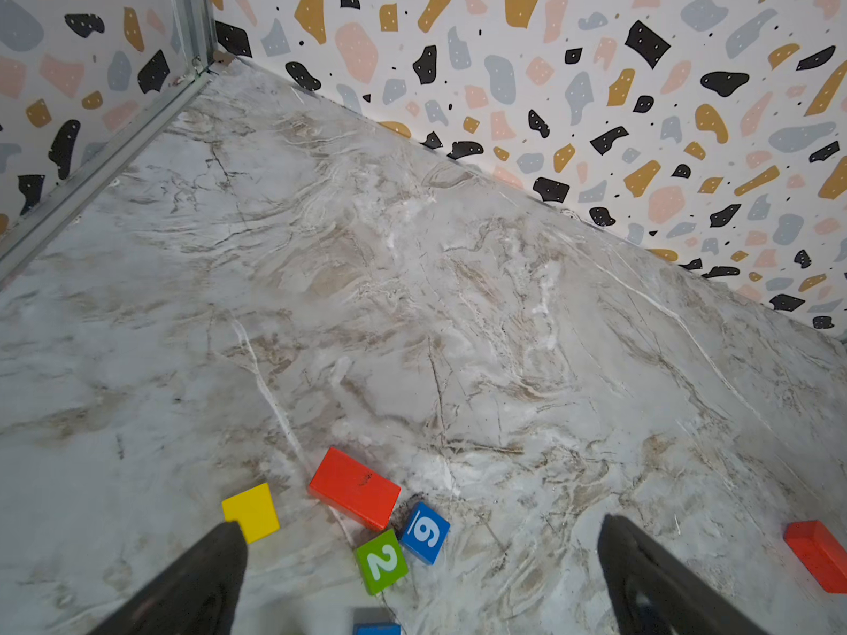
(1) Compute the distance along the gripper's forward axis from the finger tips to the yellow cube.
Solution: 0.110 m
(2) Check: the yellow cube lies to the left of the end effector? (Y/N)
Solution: Y
